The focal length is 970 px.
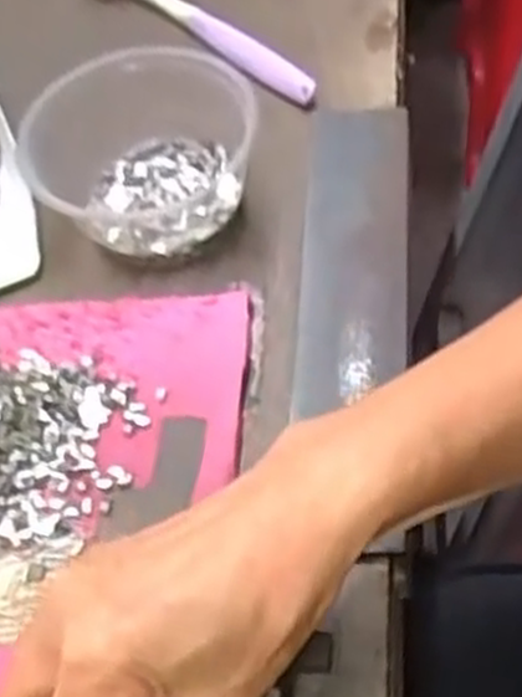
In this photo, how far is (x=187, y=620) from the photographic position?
0.27m

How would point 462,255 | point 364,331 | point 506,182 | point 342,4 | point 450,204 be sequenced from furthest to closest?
point 450,204 > point 462,255 > point 506,182 > point 342,4 > point 364,331

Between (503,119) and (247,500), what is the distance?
0.70 meters

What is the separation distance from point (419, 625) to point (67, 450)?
0.635 feet

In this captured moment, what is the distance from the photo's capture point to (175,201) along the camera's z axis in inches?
19.26

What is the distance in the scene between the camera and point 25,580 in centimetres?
38.1

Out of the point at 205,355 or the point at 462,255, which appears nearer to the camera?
the point at 205,355

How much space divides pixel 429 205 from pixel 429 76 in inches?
7.29

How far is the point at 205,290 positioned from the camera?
475 mm

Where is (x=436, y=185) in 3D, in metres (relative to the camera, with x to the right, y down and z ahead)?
(0.271, -0.245, 1.520)

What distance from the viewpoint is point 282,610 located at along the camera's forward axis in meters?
0.28

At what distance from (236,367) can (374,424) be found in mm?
138

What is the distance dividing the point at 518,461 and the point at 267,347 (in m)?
0.15

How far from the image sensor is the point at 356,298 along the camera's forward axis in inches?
17.49

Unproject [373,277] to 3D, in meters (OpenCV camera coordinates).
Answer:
(0.052, -0.031, 0.448)

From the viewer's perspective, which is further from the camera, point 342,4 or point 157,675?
point 342,4

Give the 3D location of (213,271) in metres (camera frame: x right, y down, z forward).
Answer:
(-0.022, -0.035, 0.481)

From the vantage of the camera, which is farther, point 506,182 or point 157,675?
point 506,182

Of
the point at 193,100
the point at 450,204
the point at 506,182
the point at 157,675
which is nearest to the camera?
the point at 157,675

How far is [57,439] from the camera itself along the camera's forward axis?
41.5cm

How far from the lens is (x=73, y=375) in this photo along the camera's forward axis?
17.04 inches

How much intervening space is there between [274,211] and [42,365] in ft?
0.45

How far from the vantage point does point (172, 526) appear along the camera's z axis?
301 millimetres
